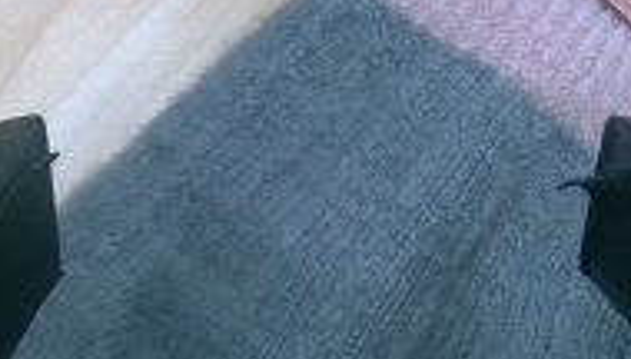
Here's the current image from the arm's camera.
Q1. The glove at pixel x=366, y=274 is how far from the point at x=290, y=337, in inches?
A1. Somewhere around 0.7 in.

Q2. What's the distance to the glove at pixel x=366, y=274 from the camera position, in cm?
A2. Depth: 13.0 cm.

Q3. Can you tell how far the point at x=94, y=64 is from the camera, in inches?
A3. 6.1 in or so.

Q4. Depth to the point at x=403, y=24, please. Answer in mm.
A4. 134 mm from the camera.

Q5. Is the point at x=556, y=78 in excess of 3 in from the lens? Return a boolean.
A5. true

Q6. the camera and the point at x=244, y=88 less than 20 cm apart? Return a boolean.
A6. true

